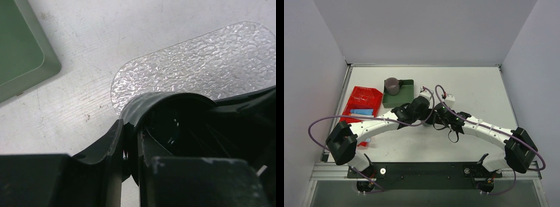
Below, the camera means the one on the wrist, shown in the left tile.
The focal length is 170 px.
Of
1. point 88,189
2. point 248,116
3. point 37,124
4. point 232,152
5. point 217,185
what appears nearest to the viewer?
point 217,185

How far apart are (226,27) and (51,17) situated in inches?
11.28

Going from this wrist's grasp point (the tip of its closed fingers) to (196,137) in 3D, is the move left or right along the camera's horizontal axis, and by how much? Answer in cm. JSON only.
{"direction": "right", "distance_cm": 6.0}

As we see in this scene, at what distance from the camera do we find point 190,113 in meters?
0.159

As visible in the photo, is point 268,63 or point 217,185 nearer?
point 217,185

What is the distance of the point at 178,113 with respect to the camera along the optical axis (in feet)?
0.583

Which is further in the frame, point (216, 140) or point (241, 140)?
point (216, 140)

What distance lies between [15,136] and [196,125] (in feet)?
0.885

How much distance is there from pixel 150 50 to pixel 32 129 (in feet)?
0.741

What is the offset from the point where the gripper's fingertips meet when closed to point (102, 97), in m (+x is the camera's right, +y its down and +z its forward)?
(-0.049, -0.029, 0.120)

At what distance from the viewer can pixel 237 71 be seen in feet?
0.920

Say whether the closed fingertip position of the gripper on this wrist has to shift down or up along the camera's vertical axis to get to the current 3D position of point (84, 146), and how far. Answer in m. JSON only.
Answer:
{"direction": "down", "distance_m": 0.048}

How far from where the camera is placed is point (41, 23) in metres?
0.265

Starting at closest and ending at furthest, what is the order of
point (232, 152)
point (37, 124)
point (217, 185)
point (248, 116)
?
point (217, 185), point (248, 116), point (232, 152), point (37, 124)

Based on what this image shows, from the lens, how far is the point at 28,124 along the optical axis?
26.4cm

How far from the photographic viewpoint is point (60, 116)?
0.266 meters

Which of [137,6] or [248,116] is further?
[137,6]

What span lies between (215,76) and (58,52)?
256 millimetres

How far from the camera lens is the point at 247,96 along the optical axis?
124 millimetres

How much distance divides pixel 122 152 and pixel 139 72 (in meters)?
0.175

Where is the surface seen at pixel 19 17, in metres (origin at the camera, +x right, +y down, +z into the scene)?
(-0.182, -0.137, 0.260)

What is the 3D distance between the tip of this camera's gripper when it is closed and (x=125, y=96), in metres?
0.125

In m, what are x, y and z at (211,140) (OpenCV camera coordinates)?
(0.061, 0.029, 0.138)

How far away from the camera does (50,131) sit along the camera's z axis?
0.266 meters

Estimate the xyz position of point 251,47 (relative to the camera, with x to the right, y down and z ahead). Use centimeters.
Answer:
(19.2, -9.7, 28.1)

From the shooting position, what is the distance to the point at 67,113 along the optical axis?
0.267 metres

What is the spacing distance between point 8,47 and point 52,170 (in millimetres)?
309
